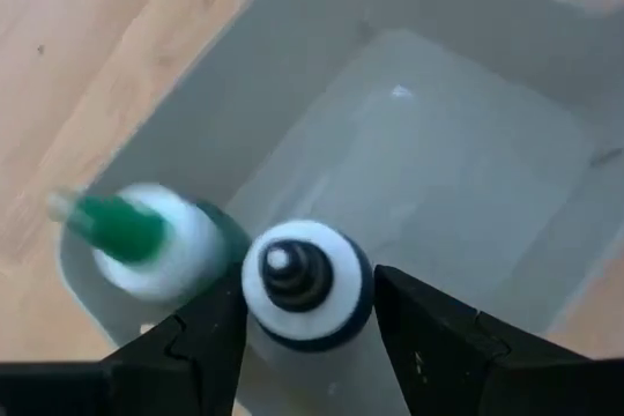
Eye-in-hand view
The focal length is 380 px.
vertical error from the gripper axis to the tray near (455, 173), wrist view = up by 13 mm
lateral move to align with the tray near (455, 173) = right by 74 mm
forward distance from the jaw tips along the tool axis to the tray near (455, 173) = 72 mm
